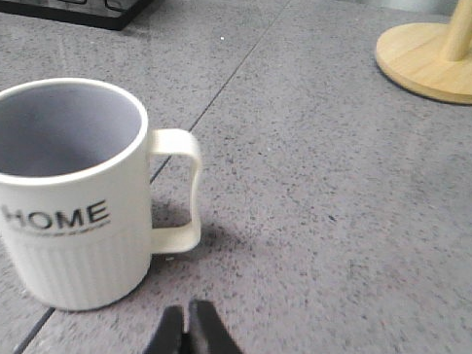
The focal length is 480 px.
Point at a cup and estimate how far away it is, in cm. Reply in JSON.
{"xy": [56, 151], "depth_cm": 25.3}
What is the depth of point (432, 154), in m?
0.349
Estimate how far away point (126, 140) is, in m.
0.233
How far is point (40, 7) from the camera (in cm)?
51.4
